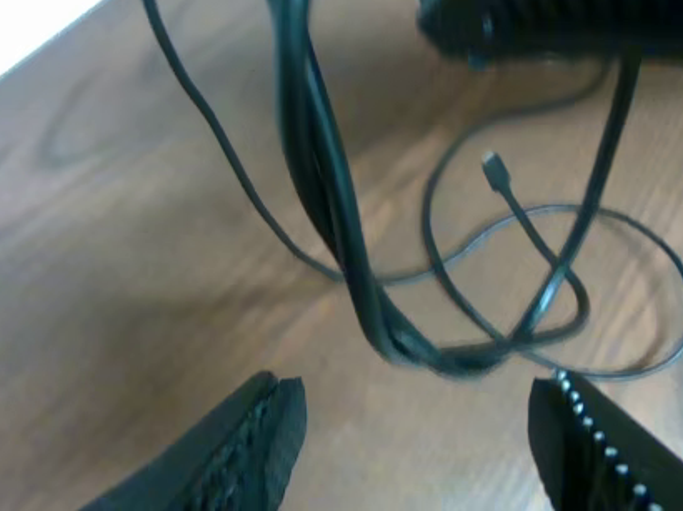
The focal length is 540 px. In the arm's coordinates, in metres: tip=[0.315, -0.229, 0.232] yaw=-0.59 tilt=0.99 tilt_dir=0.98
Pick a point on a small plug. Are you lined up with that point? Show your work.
Small plug: at (495, 167)
Where the gripper would land if lowered straight down: (410, 490)
Error right in the picture ≈ 0.059 m
Error up in the picture ≈ 0.217 m
Picture right, in the arm's axes = (cos(yaw), sin(yaw)) = (cos(-0.59), sin(-0.59)) = (0.831, -0.556)
Picture up, in the arm's axes = (-sin(yaw), cos(yaw)) = (0.556, 0.831)
Move = error right · picture right + error up · picture up = 0.059 · (0.831, -0.556) + 0.217 · (0.556, 0.831) = (0.170, 0.148) m
Goal = tip + move = (0.315, -0.229) + (0.170, 0.148) = (0.485, -0.081) m
Length of the move = √(0.170² + 0.148²) = 0.225 m
Lined up (within 0.02 m)? 0.225 ≥ 0.02, so no
